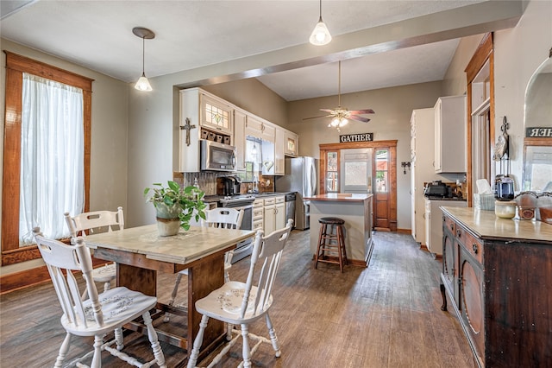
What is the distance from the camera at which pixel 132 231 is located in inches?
81.8

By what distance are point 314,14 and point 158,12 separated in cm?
149

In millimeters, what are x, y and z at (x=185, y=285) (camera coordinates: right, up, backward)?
(-1033, -1150, -2904)

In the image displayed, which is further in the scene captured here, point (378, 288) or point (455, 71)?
point (455, 71)

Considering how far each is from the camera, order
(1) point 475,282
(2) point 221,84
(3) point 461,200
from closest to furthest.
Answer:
(1) point 475,282 → (3) point 461,200 → (2) point 221,84

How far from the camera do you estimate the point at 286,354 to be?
178cm

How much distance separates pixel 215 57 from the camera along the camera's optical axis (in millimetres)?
3324

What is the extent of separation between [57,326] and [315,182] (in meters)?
5.41

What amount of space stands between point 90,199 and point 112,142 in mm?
893

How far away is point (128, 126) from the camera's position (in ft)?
13.4

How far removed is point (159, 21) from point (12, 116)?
78.8 inches

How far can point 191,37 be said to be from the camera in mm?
2863

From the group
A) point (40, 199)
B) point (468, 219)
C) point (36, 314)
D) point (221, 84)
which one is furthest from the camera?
point (221, 84)

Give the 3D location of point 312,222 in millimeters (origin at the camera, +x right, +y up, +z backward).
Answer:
(558, -585, -3898)

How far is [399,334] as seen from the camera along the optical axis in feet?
6.57

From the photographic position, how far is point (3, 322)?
2182 mm

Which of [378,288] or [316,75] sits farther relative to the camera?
[316,75]

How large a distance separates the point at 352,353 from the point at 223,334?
93 cm

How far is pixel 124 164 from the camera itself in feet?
13.3

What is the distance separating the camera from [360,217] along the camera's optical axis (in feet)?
11.7

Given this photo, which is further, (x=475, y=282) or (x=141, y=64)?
(x=141, y=64)

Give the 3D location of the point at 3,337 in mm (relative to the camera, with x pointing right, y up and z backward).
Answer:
(-2113, -1185, -1980)

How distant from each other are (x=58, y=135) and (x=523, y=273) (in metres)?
4.55
